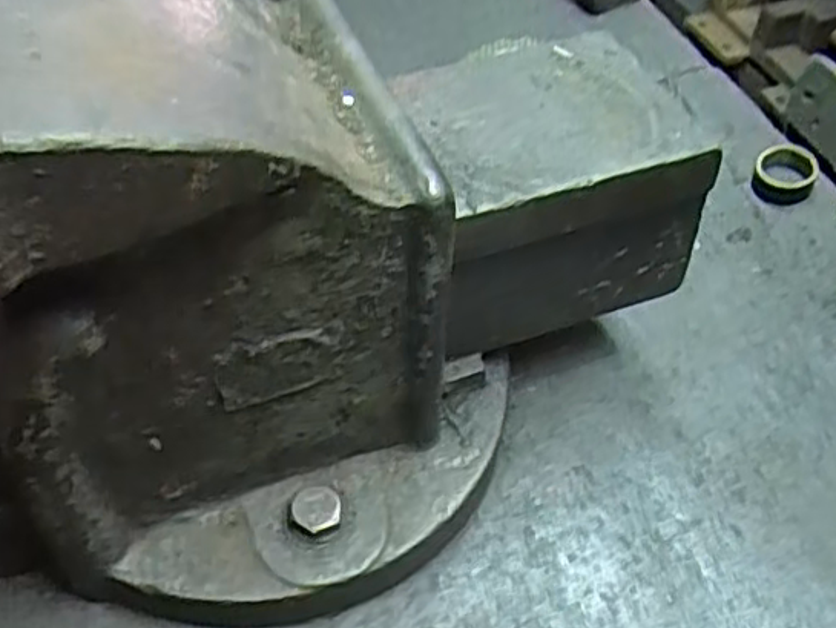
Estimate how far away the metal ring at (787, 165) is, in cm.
59.7
